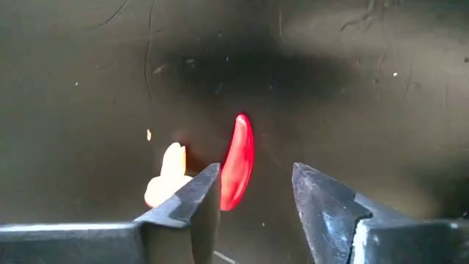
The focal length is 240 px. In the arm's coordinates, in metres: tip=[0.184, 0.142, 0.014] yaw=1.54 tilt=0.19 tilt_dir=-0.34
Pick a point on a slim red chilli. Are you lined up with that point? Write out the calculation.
Slim red chilli: pixel (238, 161)
Spot straight below the gripper: (261, 139)
Offset right in the image ≈ -0.012 m
Offset up in the image ≈ -0.009 m
Image right, in the arm's axes = (cos(yaw), sin(yaw)) = (cos(1.54), sin(1.54)) = (0.031, 1.000)
Image up, in the arm's axes = (-sin(yaw), cos(yaw)) = (-1.000, 0.031)
Move = offset right × image right + offset up × image up = -0.012 × (0.031, 1.000) + (-0.009) × (-1.000, 0.031) = (0.009, -0.012) m
New position = tip + move = (0.184, 0.142) + (0.009, -0.012) = (0.193, 0.130) m
Distance to move = √(0.009² + (-0.012)²) = 0.015 m
Lined up (within 0.02 m)? 0.015 < 0.02, so yes
